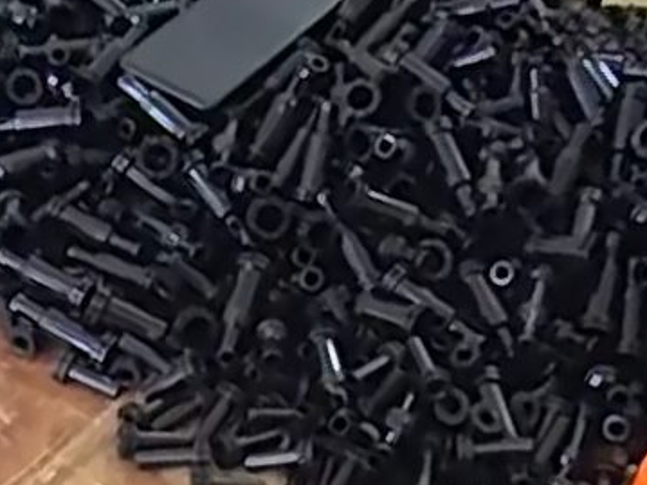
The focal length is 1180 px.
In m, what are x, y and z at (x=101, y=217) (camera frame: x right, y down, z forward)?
(-0.132, -0.015, 0.696)

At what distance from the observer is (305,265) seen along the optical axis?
0.664m

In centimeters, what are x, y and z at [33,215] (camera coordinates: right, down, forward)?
(-17.5, -1.7, 70.0)

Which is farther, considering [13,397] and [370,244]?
[370,244]

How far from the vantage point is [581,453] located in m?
0.626

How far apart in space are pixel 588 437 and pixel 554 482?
0.044 meters

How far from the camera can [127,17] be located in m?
0.764

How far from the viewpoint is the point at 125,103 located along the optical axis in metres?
0.721

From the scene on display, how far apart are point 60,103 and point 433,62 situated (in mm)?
238

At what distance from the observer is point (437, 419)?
0.605m

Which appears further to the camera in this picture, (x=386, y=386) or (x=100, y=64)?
(x=100, y=64)

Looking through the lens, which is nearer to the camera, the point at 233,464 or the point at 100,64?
the point at 233,464

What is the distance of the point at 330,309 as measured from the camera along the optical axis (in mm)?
654

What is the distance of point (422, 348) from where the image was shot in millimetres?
614

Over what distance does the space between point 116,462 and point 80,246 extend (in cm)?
15.4

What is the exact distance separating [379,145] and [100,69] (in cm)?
18.1

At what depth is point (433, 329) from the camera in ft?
2.070

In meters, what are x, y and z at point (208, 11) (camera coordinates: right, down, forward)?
(-0.076, -0.151, 0.775)

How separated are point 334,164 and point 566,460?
0.716 ft

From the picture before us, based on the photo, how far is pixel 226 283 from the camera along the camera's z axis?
653 millimetres

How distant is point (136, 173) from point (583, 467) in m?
0.299
